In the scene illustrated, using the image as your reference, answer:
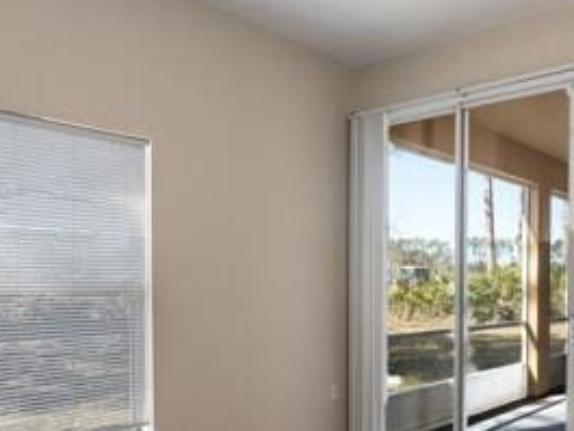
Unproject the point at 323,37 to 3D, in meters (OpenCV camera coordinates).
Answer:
(0.26, -1.14, 4.26)

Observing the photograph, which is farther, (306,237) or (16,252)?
(306,237)

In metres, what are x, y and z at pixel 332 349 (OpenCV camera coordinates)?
(0.34, 0.98, 4.42)

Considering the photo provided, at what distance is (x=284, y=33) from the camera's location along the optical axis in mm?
4213

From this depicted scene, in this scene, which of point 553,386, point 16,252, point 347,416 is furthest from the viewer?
point 347,416

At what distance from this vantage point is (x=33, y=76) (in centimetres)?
306

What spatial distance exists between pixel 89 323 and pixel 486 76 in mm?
2756

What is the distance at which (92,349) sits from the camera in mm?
3166

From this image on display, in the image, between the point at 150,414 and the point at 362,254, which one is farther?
the point at 362,254

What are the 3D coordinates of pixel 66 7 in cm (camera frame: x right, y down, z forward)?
(-103, -96, 321)

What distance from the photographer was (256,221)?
3.96m

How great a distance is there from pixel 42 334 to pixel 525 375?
290 cm

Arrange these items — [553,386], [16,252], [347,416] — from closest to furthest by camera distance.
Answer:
[16,252] → [553,386] → [347,416]

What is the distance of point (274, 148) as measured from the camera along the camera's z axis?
4.13 meters

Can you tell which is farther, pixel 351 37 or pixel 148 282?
pixel 351 37

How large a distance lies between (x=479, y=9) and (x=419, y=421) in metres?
2.72

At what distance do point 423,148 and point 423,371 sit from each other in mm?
1574

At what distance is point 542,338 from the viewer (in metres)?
3.71

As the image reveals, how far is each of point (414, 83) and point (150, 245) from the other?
2.15 metres

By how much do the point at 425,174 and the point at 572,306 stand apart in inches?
54.7

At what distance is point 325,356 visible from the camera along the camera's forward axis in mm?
4372

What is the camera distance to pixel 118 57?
3388mm

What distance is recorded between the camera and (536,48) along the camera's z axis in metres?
3.72
